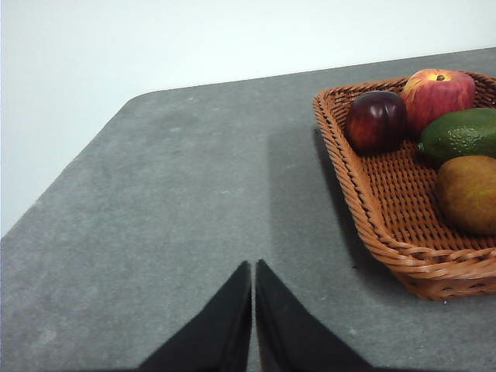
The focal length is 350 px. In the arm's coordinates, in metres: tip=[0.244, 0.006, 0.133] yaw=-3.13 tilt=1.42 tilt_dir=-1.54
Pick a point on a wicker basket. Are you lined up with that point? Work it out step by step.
Wicker basket: pixel (372, 225)
Going straight down, the gripper lands: below the picture
Offset right in the picture ≈ 0.065 m
Offset up in the picture ≈ 0.082 m
Picture right, in the arm's axes = (cos(yaw), sin(yaw)) = (cos(-3.13), sin(-3.13)) = (-1.000, -0.012)
Picture up, in the arm's axes = (-sin(yaw), cos(yaw)) = (0.012, -1.000)
Move = offset right × picture right + offset up × picture up = 0.065 × (-1.000, -0.012) + 0.082 × (0.012, -1.000) = (-0.064, -0.083) m
Goal = tip + move = (0.244, 0.006) + (-0.064, -0.083) = (0.180, -0.077) m
Distance to move = √((-0.064)² + (-0.083)²) = 0.105 m
Lined up (within 0.02 m)? 0.105 ≥ 0.02, so no
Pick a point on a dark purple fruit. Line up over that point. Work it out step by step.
Dark purple fruit: pixel (375, 119)
Going straight down, the gripper lands: below the picture
Offset right in the picture ≈ 0.114 m
Offset up in the picture ≈ 0.239 m
Picture right, in the arm's axes = (cos(yaw), sin(yaw)) = (cos(-3.13), sin(-3.13)) = (-1.000, -0.012)
Picture up, in the arm's axes = (-sin(yaw), cos(yaw)) = (0.012, -1.000)
Move = offset right × picture right + offset up × picture up = 0.114 × (-1.000, -0.012) + 0.239 × (0.012, -1.000) = (-0.111, -0.240) m
Goal = tip + move = (0.244, 0.006) + (-0.111, -0.240) = (0.133, -0.234) m
Distance to move = √((-0.111)² + (-0.240)²) = 0.264 m
Lined up before moving (within 0.02 m)? 0.264 ≥ 0.02, so no
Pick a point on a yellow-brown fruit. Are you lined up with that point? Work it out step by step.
Yellow-brown fruit: pixel (468, 194)
Going straight down, the gripper lands: below the picture
Offset right in the picture ≈ 0.141 m
Offset up in the picture ≈ 0.118 m
Picture right, in the arm's axes = (cos(yaw), sin(yaw)) = (cos(-3.13), sin(-3.13)) = (-1.000, -0.012)
Picture up, in the arm's axes = (-sin(yaw), cos(yaw)) = (0.012, -1.000)
Move = offset right × picture right + offset up × picture up = 0.141 × (-1.000, -0.012) + 0.118 × (0.012, -1.000) = (-0.140, -0.120) m
Goal = tip + move = (0.244, 0.006) + (-0.140, -0.120) = (0.104, -0.114) m
Distance to move = √((-0.140)² + (-0.120)²) = 0.184 m
Lined up (within 0.02 m)? 0.184 ≥ 0.02, so no
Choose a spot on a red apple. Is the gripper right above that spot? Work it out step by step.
Red apple: pixel (437, 93)
Going straight down, the gripper lands: below the picture
Offset right in the picture ≈ 0.175 m
Offset up in the picture ≈ 0.248 m
Picture right, in the arm's axes = (cos(yaw), sin(yaw)) = (cos(-3.13), sin(-3.13)) = (-1.000, -0.012)
Picture up, in the arm's axes = (-sin(yaw), cos(yaw)) = (0.012, -1.000)
Move = offset right × picture right + offset up × picture up = 0.175 × (-1.000, -0.012) + 0.248 × (0.012, -1.000) = (-0.172, -0.250) m
Goal = tip + move = (0.244, 0.006) + (-0.172, -0.250) = (0.072, -0.244) m
Distance to move = √((-0.172)² + (-0.250)²) = 0.303 m
Lined up (within 0.02 m)? 0.303 ≥ 0.02, so no
